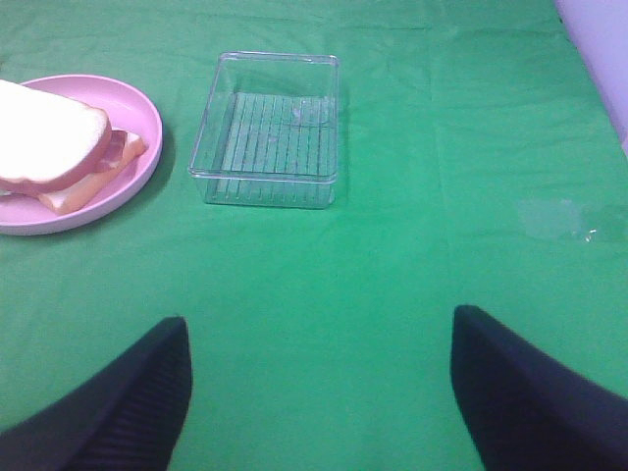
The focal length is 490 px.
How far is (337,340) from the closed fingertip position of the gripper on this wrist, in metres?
0.265

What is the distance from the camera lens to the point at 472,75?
0.610 m

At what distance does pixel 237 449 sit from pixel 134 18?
0.575 meters

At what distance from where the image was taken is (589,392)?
0.079 meters

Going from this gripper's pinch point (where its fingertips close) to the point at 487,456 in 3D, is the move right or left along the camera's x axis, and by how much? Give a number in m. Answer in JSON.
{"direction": "right", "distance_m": 0.036}

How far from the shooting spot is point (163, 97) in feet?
1.841

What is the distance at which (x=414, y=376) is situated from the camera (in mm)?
362

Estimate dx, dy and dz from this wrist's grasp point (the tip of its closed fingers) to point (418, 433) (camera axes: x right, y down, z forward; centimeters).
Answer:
(7.1, 11.6, 21.7)

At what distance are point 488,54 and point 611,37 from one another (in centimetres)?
14.0

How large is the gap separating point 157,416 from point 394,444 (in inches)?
10.84

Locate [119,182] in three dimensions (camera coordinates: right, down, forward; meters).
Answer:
(-0.185, -0.033, 0.469)

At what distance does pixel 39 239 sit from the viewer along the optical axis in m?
0.428

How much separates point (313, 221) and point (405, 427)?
19.1 cm

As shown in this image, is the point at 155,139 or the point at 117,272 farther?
the point at 155,139

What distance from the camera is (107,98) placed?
53.4cm

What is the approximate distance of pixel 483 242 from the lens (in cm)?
44.3

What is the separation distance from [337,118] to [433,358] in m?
0.284

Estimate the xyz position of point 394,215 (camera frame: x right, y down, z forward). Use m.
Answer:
(0.076, -0.002, 0.460)

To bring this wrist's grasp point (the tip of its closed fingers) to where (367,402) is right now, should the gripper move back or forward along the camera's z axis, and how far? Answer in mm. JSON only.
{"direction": "forward", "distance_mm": 228}

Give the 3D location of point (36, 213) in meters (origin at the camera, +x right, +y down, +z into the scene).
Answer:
(-0.246, -0.003, 0.439)

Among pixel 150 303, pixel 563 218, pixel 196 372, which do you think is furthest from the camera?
pixel 563 218

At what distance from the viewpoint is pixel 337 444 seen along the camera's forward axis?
33.1 centimetres

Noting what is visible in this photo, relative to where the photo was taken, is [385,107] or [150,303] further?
[385,107]

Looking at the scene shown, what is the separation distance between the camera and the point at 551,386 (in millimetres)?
81

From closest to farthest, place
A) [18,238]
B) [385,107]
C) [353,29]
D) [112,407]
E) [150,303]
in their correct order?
1. [112,407]
2. [150,303]
3. [18,238]
4. [385,107]
5. [353,29]

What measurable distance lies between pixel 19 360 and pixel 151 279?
0.107m

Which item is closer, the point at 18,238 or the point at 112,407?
the point at 112,407
